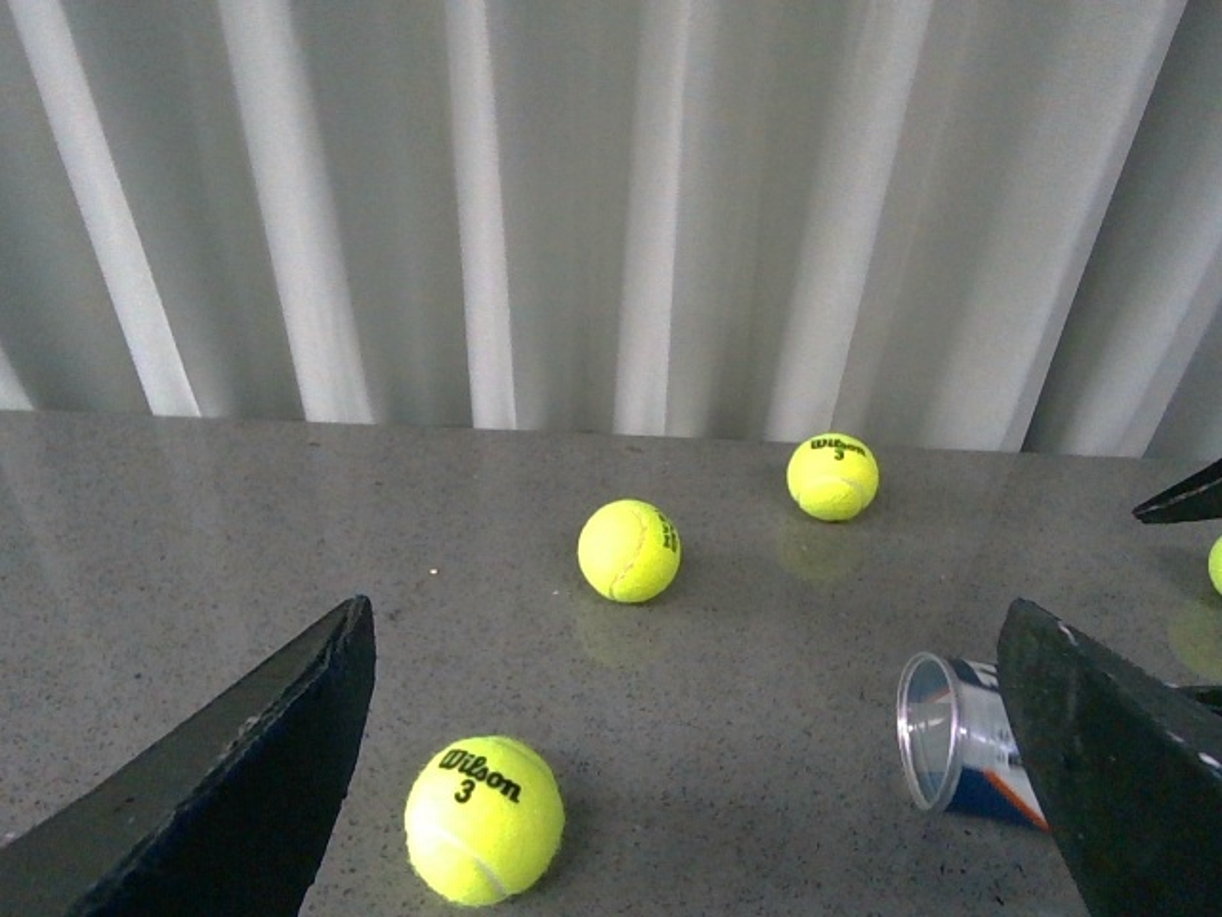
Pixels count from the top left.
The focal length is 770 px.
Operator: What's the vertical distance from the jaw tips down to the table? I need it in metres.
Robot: Approx. 0.267 meters.
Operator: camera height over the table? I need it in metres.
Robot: Approx. 0.337 meters.
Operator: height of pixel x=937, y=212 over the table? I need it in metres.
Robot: Approx. 0.216 meters.
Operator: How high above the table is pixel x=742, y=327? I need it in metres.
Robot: Approx. 0.107 meters.
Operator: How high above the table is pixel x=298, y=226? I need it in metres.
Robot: Approx. 0.181 meters.
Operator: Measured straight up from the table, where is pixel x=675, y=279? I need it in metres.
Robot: Approx. 0.153 meters.
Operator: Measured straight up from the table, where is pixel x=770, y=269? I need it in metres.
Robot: Approx. 0.160 meters.
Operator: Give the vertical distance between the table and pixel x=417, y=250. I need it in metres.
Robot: Approx. 0.157 meters.
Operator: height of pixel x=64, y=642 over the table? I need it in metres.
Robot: Approx. 0.000 meters.
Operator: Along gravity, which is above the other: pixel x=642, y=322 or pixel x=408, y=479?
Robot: Pixel x=642, y=322.
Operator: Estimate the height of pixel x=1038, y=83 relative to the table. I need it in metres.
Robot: Approx. 0.314 meters.
